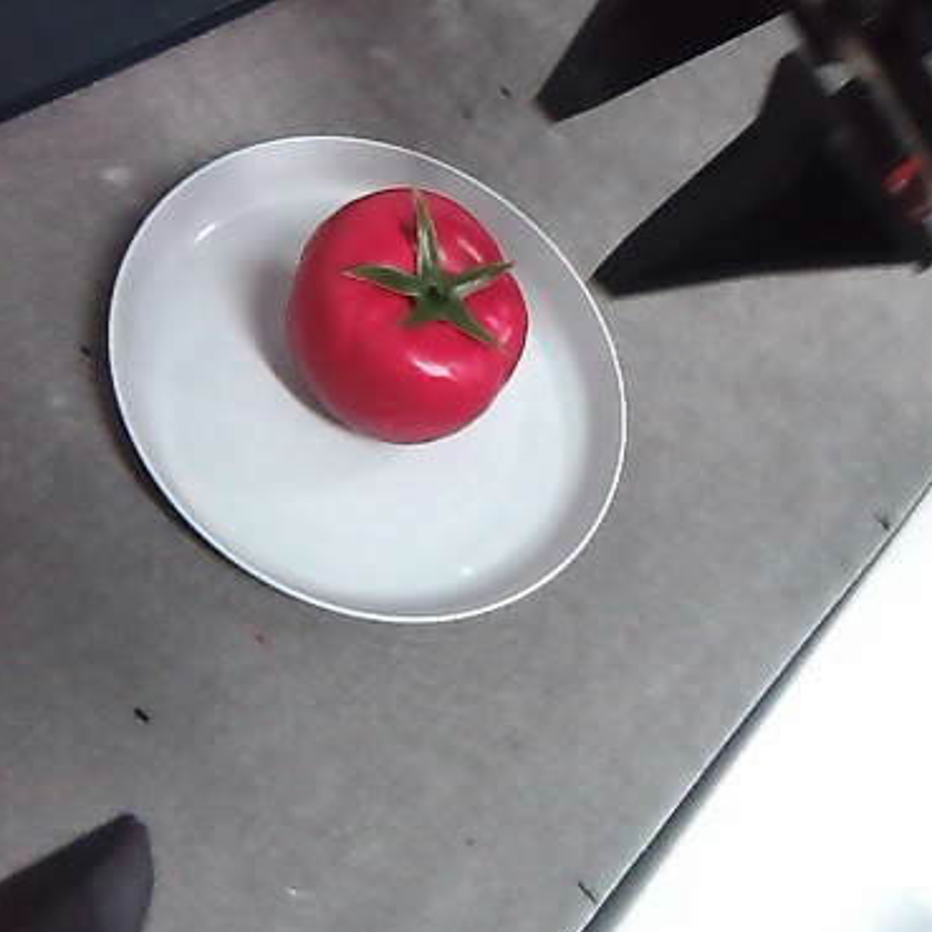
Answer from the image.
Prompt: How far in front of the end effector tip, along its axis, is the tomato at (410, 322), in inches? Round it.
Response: Looks like 11 inches.

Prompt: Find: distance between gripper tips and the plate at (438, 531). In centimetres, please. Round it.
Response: About 30 centimetres from the plate at (438, 531).

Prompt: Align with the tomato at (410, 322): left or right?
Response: Going by the photo, left.

